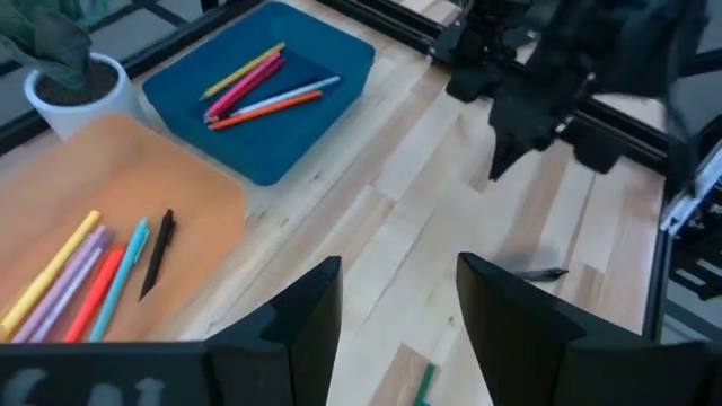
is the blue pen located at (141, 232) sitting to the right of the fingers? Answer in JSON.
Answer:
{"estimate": false}
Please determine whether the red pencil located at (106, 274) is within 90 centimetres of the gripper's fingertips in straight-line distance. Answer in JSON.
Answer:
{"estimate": true}
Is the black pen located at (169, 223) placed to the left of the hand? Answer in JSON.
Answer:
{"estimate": true}
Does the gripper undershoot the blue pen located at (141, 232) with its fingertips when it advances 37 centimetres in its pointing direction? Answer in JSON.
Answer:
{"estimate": false}
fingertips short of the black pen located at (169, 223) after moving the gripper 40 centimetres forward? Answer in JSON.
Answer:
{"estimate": false}
